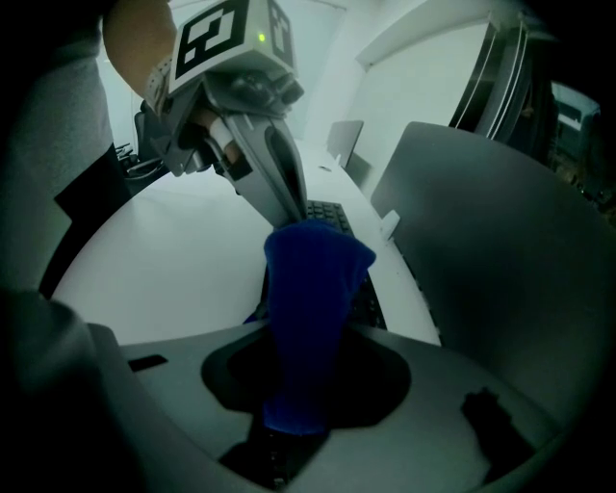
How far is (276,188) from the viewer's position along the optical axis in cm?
10.3

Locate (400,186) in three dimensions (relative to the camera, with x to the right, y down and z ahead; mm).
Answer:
(202, -133, 276)

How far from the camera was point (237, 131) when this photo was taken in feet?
0.239

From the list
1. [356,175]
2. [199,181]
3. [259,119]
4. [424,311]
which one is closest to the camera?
[259,119]

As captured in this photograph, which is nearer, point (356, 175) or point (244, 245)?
point (244, 245)

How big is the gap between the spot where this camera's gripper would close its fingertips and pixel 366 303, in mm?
80

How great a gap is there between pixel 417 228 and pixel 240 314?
30.5 cm

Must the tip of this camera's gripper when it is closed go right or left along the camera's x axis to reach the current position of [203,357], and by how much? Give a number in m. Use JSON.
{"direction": "left", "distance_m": 0.033}

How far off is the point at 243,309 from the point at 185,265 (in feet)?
0.351

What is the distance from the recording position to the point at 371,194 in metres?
0.700

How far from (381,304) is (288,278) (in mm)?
172

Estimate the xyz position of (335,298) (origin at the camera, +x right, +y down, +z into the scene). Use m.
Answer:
(0.014, 0.028, 0.074)

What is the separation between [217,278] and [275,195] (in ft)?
0.435

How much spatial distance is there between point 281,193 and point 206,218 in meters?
0.213

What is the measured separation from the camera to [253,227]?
0.243 m

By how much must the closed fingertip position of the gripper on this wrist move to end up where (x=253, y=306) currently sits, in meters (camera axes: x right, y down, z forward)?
(-0.055, 0.014, 0.043)

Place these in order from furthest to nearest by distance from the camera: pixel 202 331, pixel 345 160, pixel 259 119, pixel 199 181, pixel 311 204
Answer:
pixel 345 160 → pixel 199 181 → pixel 311 204 → pixel 202 331 → pixel 259 119

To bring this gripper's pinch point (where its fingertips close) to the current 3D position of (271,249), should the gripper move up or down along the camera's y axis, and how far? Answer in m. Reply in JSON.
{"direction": "up", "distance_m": 0.051}

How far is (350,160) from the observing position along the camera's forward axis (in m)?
0.954

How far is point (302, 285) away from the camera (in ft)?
0.246

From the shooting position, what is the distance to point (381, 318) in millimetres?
136

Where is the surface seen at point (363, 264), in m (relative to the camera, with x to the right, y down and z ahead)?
(0.036, 0.012, 0.094)

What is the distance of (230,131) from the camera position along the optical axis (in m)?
0.075

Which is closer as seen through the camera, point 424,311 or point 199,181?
point 424,311

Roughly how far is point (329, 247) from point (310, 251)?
12 mm

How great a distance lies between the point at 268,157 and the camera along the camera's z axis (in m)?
0.095
